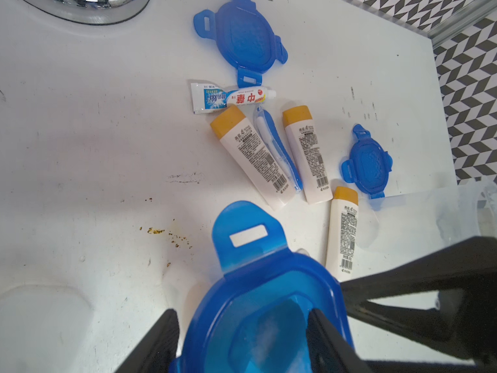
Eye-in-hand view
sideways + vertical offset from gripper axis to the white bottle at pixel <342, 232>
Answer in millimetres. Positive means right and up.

[142, -84]

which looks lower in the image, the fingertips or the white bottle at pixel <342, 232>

the fingertips

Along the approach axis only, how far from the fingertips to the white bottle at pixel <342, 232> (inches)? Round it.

7

